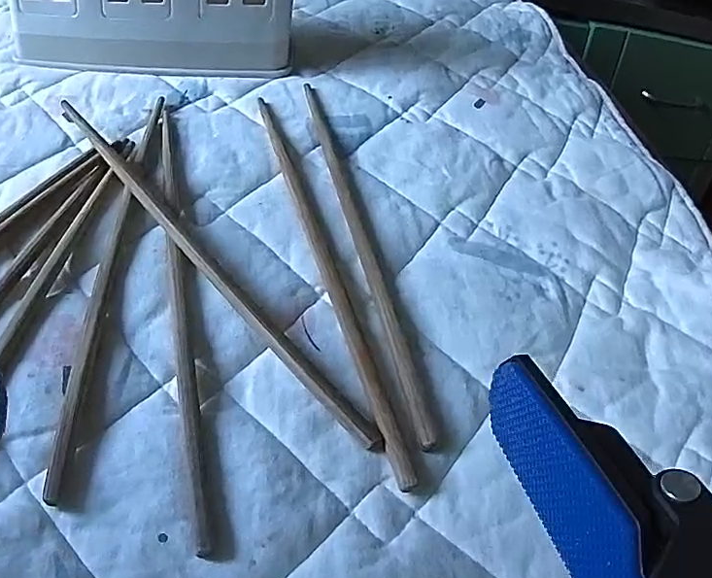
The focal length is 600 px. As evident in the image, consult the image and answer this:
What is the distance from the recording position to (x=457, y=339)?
24.1 centimetres

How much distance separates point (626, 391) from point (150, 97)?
0.967ft

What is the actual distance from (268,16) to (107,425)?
0.847ft

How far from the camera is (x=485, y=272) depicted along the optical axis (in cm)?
26.8

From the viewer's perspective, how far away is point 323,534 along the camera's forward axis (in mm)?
179

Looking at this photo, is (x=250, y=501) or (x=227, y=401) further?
(x=227, y=401)

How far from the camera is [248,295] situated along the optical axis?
0.239 meters

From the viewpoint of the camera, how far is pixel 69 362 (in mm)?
200

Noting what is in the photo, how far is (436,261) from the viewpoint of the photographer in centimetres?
26.9

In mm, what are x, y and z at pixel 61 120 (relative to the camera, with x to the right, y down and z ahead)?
(-166, -93, 300)

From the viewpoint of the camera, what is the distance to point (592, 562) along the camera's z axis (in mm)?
78

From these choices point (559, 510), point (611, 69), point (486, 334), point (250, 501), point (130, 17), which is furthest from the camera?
point (611, 69)

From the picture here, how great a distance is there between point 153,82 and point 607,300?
28.6 centimetres

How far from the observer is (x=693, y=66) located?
77.4 centimetres

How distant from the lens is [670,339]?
250mm

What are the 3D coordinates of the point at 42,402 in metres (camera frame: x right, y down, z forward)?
(-0.107, 0.043, 0.187)

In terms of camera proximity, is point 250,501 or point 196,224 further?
point 196,224

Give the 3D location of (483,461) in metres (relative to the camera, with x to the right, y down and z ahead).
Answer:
(0.047, 0.062, 0.206)

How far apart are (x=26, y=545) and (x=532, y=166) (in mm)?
309

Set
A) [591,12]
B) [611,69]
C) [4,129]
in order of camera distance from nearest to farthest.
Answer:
[4,129] → [591,12] → [611,69]

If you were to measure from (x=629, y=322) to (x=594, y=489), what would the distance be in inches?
7.89

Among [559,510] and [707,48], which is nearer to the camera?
[559,510]

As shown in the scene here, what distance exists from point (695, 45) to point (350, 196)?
0.760 metres
